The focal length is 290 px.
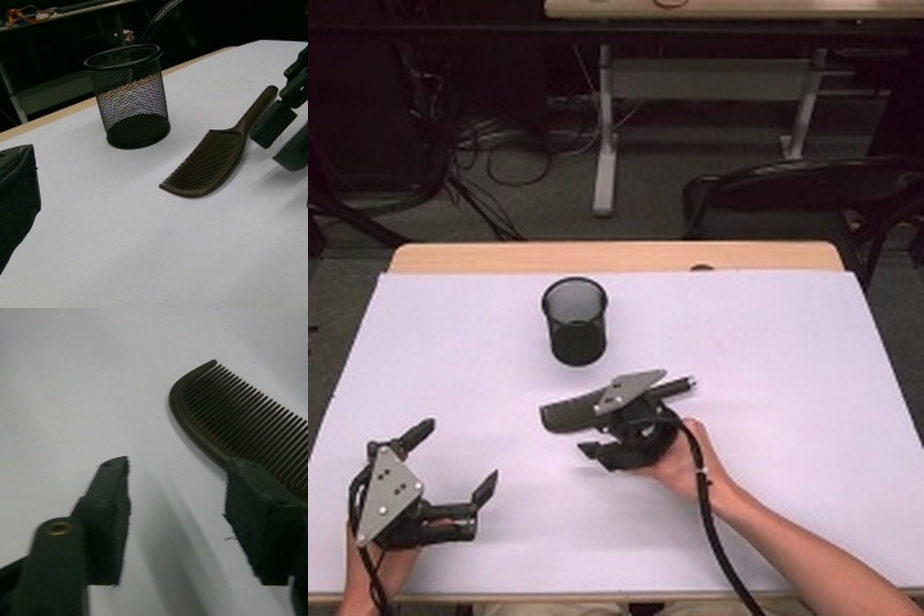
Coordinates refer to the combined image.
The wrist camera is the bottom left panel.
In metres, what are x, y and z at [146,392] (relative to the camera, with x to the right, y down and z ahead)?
(-0.005, -0.039, 0.164)

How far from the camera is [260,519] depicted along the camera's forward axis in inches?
2.95

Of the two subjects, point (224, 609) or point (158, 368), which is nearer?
point (224, 609)

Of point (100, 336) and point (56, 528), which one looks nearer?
point (56, 528)

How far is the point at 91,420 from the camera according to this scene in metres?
0.155

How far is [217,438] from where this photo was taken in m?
0.143

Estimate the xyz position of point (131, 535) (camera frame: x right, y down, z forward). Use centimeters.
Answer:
(-1.0, 3.2, 12.5)

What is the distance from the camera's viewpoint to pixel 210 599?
0.112m

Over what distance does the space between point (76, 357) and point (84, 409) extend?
0.137ft

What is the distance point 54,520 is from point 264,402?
131 mm

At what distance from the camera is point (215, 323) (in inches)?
7.54

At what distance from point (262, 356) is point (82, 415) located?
113 millimetres

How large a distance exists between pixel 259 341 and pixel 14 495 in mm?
167

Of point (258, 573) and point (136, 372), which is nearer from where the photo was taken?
point (258, 573)

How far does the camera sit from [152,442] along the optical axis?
148 millimetres

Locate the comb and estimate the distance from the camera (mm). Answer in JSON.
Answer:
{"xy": [274, 431], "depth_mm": 148}

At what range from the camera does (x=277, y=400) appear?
159 millimetres

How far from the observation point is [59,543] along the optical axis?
63 millimetres
